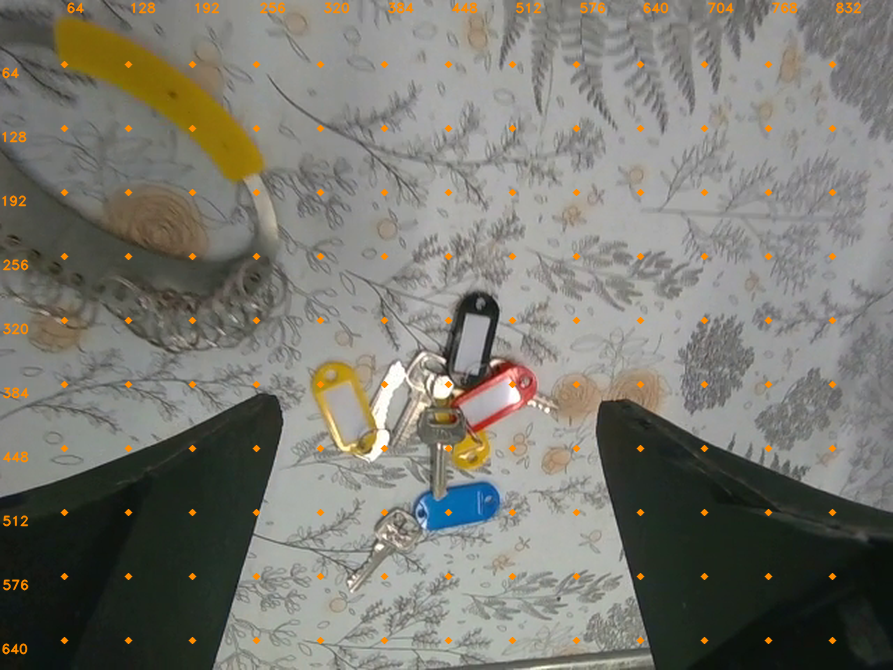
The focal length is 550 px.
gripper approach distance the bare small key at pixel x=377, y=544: 2.1 centimeters.
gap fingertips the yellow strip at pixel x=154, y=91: 16.8 centimeters.
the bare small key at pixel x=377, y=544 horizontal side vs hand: Left.
